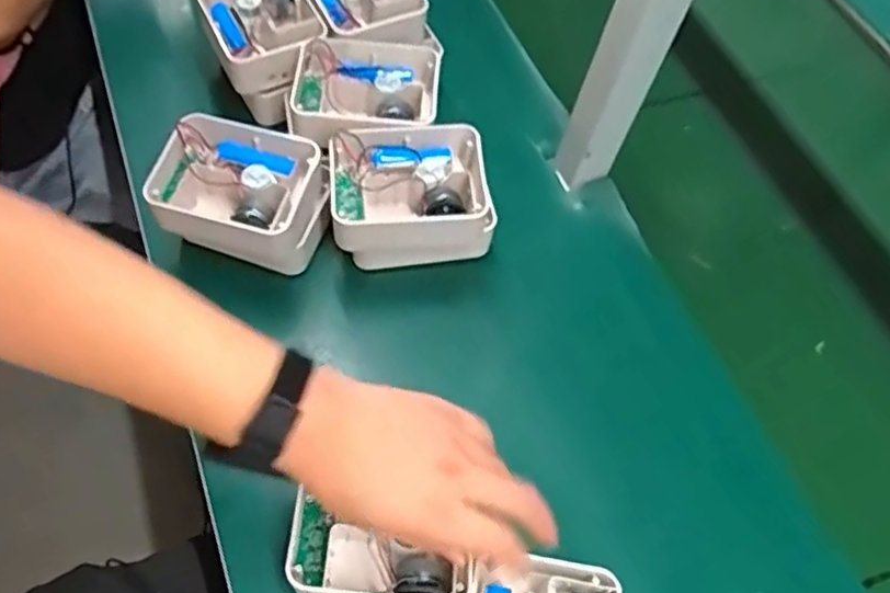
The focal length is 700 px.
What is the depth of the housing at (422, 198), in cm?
61.3
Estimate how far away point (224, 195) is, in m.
0.58
